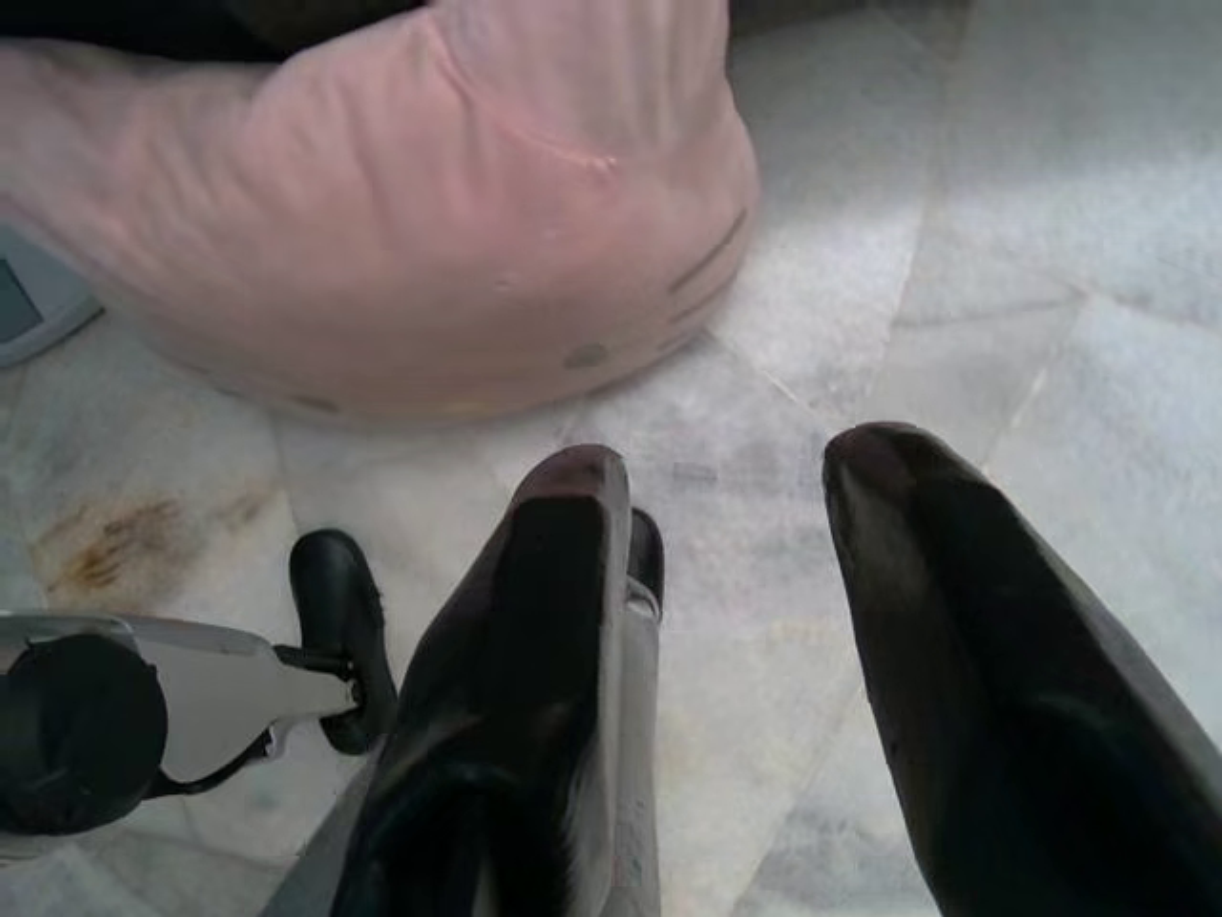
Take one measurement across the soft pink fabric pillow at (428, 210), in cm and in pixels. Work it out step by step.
Physical size ≈ 37.3 cm
Edges: (55, 247), (755, 179)
Size in pixels = √((755 - 55)² + (247 - 179)²) = 703 px
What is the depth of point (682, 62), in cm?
33.8
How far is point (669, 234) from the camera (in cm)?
41.8
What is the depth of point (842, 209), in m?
0.60
